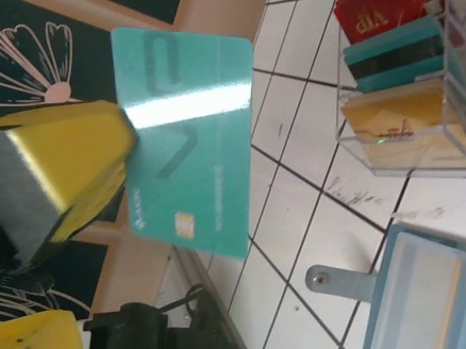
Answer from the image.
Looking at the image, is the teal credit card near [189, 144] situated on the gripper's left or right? left
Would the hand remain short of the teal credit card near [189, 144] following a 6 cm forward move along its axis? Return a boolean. true
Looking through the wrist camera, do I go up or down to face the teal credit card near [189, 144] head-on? up
